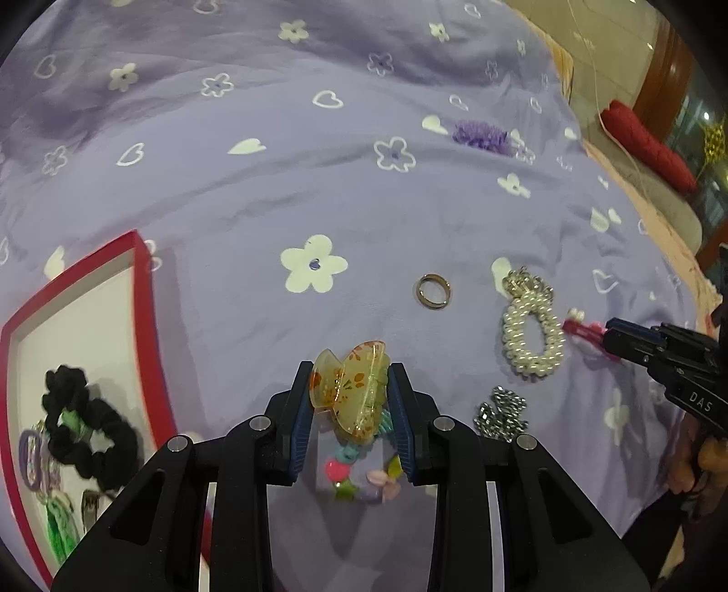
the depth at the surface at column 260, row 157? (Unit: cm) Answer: 22.3 cm
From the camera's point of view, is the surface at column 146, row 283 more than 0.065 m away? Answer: yes
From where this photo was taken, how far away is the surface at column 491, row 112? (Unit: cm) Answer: 39.2 cm
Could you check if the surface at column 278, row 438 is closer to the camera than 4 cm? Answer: no
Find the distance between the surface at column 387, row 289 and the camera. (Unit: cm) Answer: 17.6 cm
